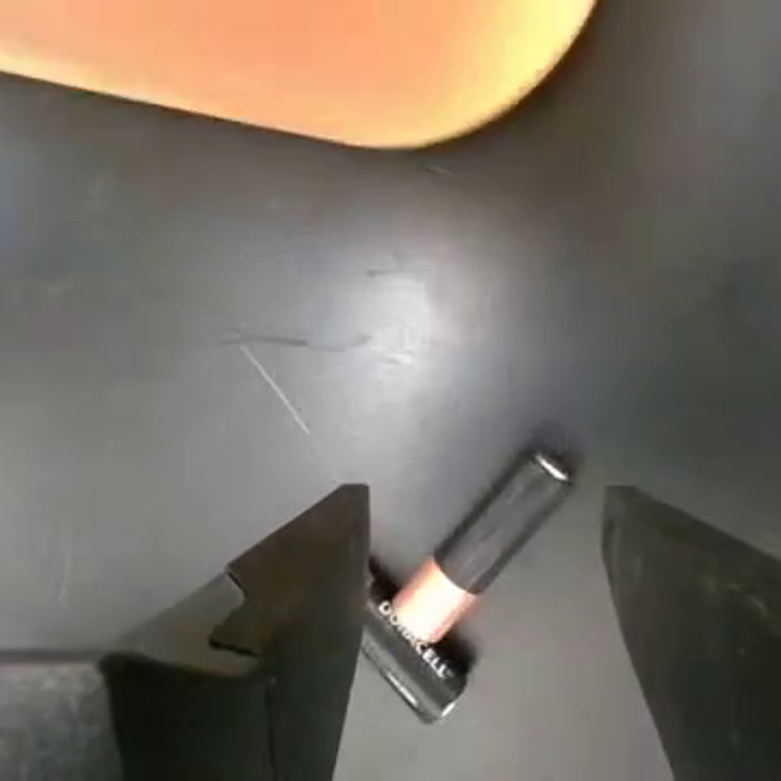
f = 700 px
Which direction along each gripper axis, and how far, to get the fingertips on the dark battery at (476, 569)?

0.1 in to the right, then 1.3 in down, then 1.5 in forward

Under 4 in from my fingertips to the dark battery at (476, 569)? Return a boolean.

true

